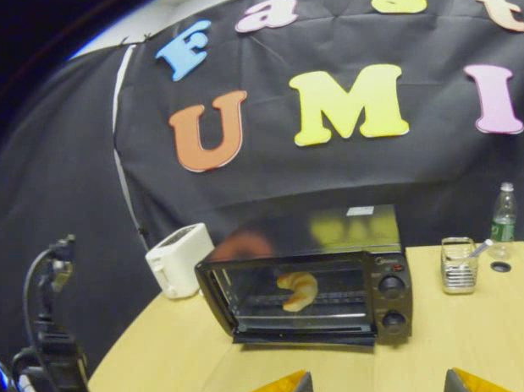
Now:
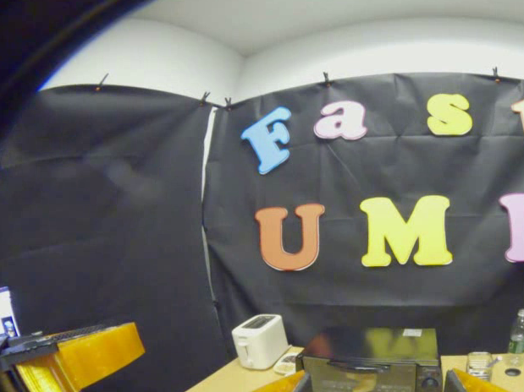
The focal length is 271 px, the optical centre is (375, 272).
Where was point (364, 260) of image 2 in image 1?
[298, 139]
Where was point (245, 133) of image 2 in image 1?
[161, 52]
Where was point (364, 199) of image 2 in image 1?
[294, 76]
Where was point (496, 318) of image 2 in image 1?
[471, 196]
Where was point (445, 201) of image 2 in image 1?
[396, 69]
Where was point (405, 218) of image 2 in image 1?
[345, 88]
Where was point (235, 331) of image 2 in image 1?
[149, 254]
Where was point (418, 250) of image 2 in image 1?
[365, 121]
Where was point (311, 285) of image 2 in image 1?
[239, 182]
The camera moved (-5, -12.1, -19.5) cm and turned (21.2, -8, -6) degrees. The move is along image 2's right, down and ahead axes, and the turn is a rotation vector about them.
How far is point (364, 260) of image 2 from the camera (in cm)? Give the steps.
Match in image 1: (298, 139)
Lens distortion: too large to triangulate
Depth ≈ 106.7 cm
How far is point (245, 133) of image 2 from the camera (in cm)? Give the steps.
Match in image 1: (161, 52)
Lens distortion: too large to triangulate
Depth ≈ 100.5 cm
